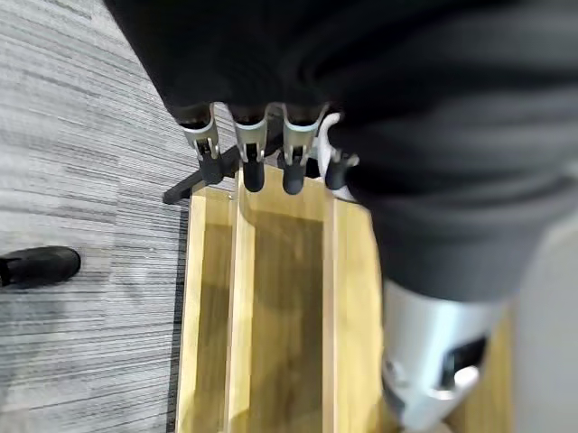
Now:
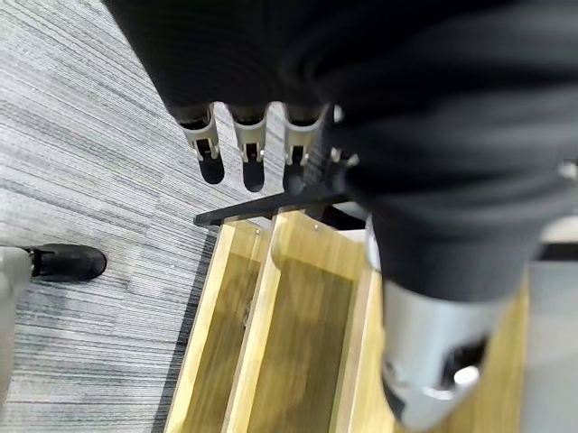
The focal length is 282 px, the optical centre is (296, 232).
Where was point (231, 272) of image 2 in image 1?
[212, 243]
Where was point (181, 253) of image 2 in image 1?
[158, 234]
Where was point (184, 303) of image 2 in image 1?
[172, 283]
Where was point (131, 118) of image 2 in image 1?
[68, 103]
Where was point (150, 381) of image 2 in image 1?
[155, 363]
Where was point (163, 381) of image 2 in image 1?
[169, 360]
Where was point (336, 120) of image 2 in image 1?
on the gripper
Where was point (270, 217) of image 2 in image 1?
[233, 175]
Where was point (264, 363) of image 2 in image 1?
[256, 317]
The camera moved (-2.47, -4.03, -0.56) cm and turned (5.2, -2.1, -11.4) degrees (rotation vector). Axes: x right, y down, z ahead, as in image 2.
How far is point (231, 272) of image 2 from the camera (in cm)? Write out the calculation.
In image 1: (212, 243)
Lens distortion: small
Corrected for the turn = (212, 243) rotated by (-5.2, 2.1, 11.4) degrees = (220, 253)
Shift in y = 253 − 272 = -19 px
Pixels from centre = 253 − 232 = 21 px
Depth = (focal length × move down − pixels from centre × move ahead) / shift = (282 × (-4.03) − 21 × (-0.56)) / (-19) = (-1136.46 − (-11.76)) / (-19) = -1124.7 / (-19) = 59.2 cm
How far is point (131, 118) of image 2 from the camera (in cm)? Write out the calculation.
In image 1: (68, 103)
Lens distortion: small
Corrected for the turn = (68, 103) rotated by (-5.2, 2.1, 11.4) degrees = (119, 97)
Shift in y = 97 − 118 = -21 px
Pixels from centre = 97 − 232 = -135 px
Depth = (focal length × move down − pixels from centre × move ahead) / shift = (282 × (-4.03) − (-135) × (-0.56)) / (-21) = (-1136.46 − 75.6) / (-21) = -1212.06 / (-21) = 57.7 cm
